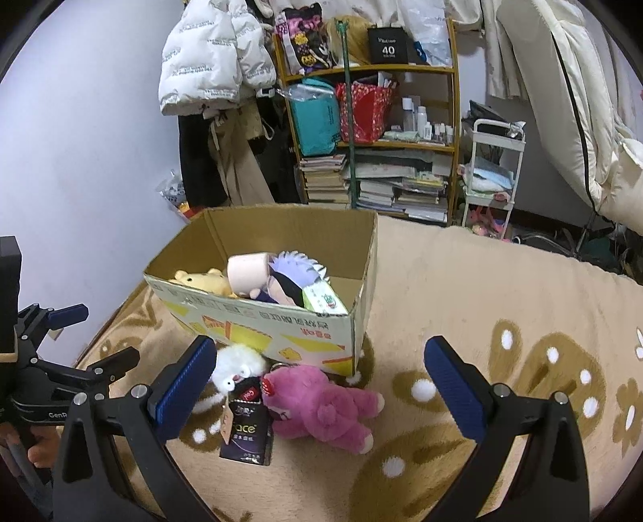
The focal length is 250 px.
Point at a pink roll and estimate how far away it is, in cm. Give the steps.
Position in the image: (247, 269)
Edge pixels: (247, 254), (250, 293)
Apparent span = √((250 - 247)² + (293 - 254)²) = 39 px
Actual span ≈ 4.7 cm
Depth = focal length · actual span / apparent span = 250 · 4.7 / 39 = 30.1 cm
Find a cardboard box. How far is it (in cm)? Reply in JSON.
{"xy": [281, 325], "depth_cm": 19.7}
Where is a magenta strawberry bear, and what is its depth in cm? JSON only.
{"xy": [326, 406], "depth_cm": 18.2}
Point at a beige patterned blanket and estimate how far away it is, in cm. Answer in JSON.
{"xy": [482, 289], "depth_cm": 29.7}
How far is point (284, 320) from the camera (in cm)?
19.0
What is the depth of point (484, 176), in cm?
71.3
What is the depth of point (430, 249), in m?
0.379
